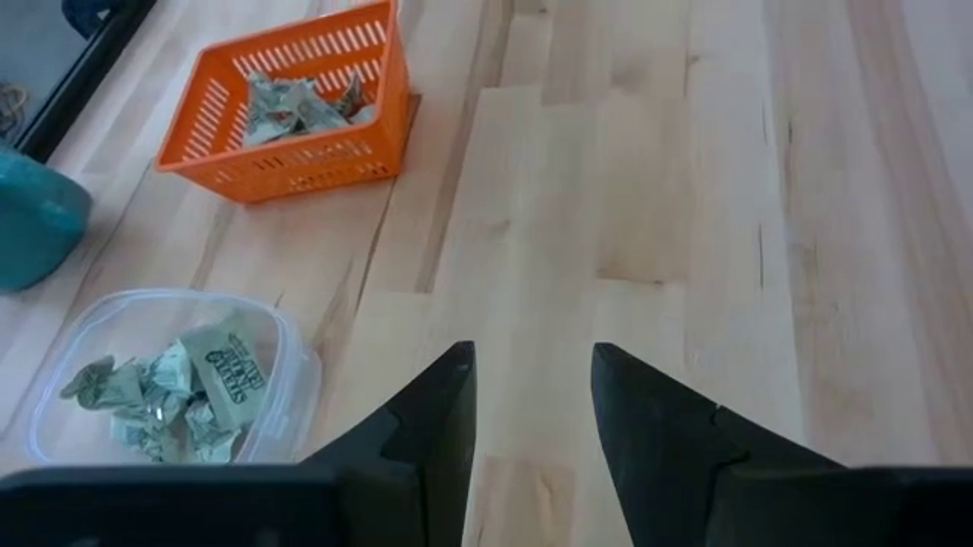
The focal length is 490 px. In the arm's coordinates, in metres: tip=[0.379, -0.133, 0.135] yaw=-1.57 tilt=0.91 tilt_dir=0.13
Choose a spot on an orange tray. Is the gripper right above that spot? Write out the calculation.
Orange tray: pixel (297, 99)
Where the gripper would land: (565, 470)
Error right in the picture ≈ -0.164 m
Error up in the picture ≈ 0.244 m
Picture right, in the arm's axes = (cos(yaw), sin(yaw)) = (cos(-1.57), sin(-1.57)) = (0.001, -1.000)
Picture up, in the arm's axes = (-sin(yaw), cos(yaw)) = (1.000, 0.001)
Move = error right × picture right + error up × picture up = -0.164 × (0.001, -1.000) + 0.244 × (1.000, 0.001) = (0.244, 0.164) m
Goal = tip + move = (0.379, -0.133) + (0.244, 0.164) = (0.623, 0.031) m
Length of the move = √(0.244² + 0.164²) = 0.294 m
Lined up (within 0.02 m)? 0.294 ≥ 0.02, so no
